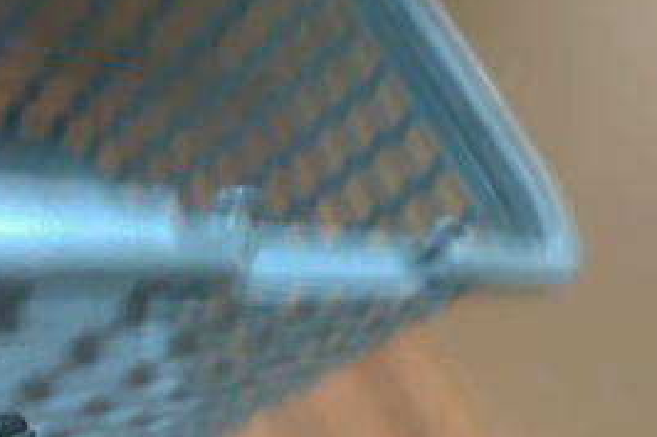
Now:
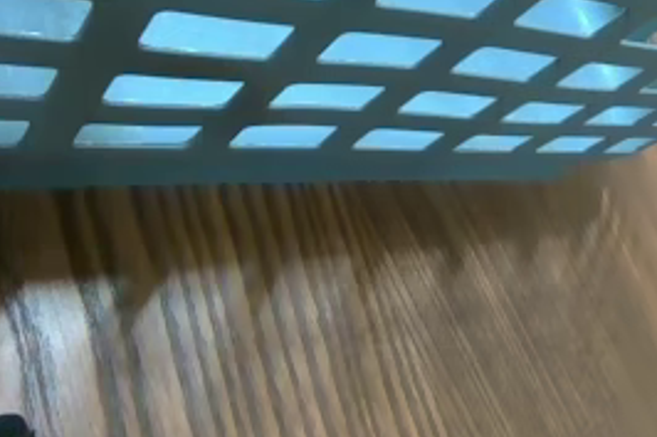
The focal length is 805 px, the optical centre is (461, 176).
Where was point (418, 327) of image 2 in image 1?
out of view
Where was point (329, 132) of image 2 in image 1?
out of view
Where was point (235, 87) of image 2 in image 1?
out of view
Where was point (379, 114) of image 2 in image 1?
out of view
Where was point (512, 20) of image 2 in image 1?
out of view
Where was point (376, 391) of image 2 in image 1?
out of view
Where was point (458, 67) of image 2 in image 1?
out of view
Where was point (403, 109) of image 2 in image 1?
out of view
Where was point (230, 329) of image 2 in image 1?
out of view
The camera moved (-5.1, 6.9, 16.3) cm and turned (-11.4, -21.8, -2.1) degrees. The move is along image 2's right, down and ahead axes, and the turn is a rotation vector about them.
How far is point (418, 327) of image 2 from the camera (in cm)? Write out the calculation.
In image 1: out of view, so can't triangulate
Estimated depth ≈ 26.7 cm
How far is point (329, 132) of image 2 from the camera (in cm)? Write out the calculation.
In image 1: out of view, so can't triangulate
Estimated depth ≈ 20.8 cm
